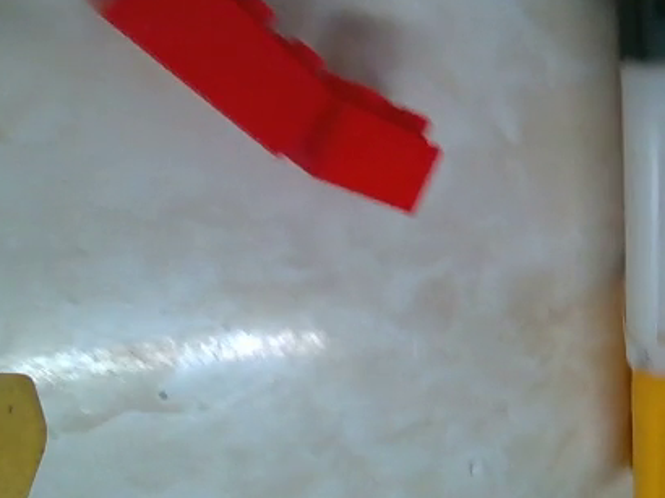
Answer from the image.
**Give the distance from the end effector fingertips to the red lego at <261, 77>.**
7.3 centimetres

